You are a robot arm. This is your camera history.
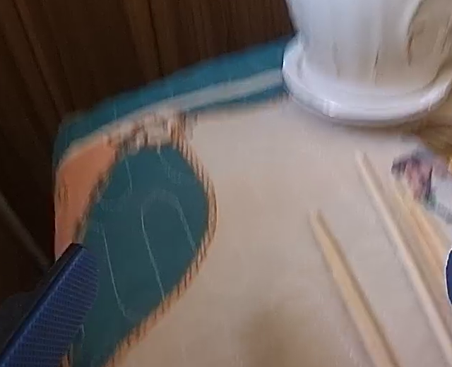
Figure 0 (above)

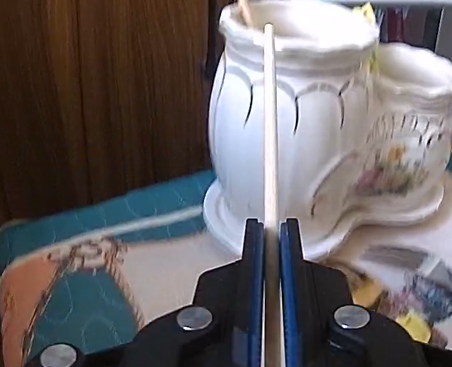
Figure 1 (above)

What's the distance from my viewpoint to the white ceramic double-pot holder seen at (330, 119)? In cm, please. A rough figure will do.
21cm
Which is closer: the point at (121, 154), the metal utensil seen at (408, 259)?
the metal utensil seen at (408, 259)
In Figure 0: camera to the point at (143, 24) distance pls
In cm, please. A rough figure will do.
46cm
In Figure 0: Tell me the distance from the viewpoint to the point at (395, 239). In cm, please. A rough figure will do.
18cm
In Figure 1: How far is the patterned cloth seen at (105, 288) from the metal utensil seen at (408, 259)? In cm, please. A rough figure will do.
20cm
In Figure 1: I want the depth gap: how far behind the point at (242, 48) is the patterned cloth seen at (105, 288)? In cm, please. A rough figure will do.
5cm
